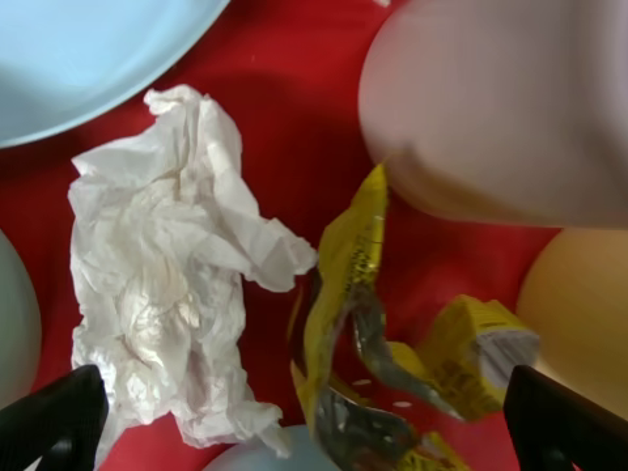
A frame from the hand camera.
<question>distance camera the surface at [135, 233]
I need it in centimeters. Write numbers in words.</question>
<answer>Nine centimetres</answer>
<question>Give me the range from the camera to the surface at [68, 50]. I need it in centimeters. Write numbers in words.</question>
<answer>Eleven centimetres</answer>
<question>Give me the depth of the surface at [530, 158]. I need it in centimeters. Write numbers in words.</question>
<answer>Seven centimetres</answer>
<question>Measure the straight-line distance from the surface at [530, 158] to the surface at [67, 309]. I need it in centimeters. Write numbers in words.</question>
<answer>Thirteen centimetres</answer>
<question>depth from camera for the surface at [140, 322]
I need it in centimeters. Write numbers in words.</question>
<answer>Nine centimetres</answer>
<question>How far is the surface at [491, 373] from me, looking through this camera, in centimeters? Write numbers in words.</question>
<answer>Eleven centimetres</answer>
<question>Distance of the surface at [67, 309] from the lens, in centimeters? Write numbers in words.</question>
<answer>Thirteen centimetres</answer>
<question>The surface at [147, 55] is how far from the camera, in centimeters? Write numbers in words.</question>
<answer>Eleven centimetres</answer>
